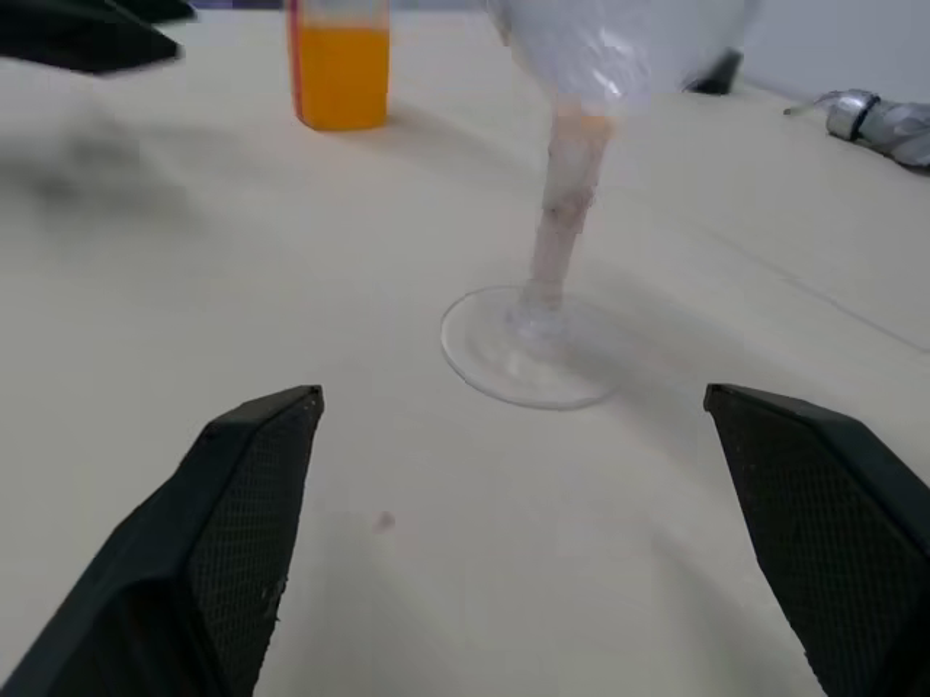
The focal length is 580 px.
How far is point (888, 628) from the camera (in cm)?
6.0
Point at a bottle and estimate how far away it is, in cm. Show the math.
Position in the image: (340, 37)
Endpoints: (291, 65), (388, 65)
Span in pixels = 388 - 291 = 97 px
Actual span: about 6.0 cm
Depth = focal length * actual span / span in pixels = 580 * 6.0 / 97 = 35.9 cm
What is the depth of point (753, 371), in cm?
21.3
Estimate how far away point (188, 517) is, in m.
0.061
